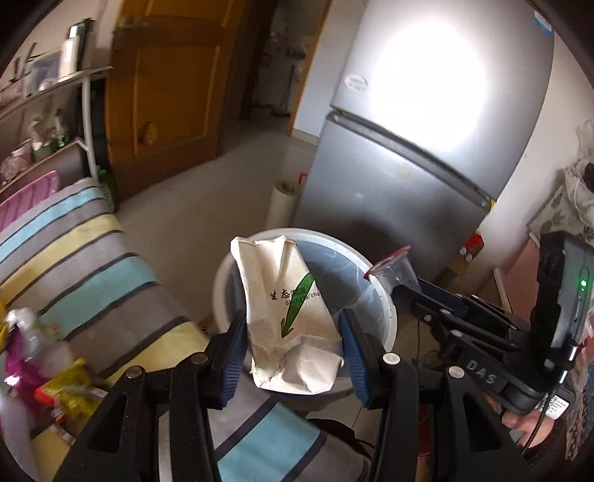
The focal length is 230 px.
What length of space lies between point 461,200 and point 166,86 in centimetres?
129.5

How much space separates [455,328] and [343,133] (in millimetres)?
519

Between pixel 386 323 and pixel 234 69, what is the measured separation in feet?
8.952

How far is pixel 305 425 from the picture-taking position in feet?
0.442

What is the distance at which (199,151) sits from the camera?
1297 millimetres

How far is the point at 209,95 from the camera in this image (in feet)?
3.581

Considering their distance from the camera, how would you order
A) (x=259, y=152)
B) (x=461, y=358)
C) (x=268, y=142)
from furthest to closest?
1. (x=268, y=142)
2. (x=259, y=152)
3. (x=461, y=358)

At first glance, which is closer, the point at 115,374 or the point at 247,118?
the point at 115,374

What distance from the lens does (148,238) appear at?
84.5cm

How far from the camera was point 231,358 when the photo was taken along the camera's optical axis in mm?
79

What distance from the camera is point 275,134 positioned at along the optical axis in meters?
2.261

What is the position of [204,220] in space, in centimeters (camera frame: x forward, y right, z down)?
(101.9, -43.4, -10.2)

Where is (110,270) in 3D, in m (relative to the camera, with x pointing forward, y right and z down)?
(0.177, -0.191, 0.027)

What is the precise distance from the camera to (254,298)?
11.4cm

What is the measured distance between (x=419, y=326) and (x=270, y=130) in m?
2.373

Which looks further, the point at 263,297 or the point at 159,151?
the point at 159,151

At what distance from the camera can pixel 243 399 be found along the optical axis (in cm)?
13.6

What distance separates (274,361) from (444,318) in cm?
10.5

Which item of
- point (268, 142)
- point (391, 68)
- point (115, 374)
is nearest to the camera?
point (115, 374)

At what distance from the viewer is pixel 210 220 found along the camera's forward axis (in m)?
1.025

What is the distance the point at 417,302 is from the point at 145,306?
223 mm

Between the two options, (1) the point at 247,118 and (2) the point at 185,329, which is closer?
(2) the point at 185,329

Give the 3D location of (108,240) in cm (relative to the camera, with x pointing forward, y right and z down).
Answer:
(20.1, -22.0, -0.4)
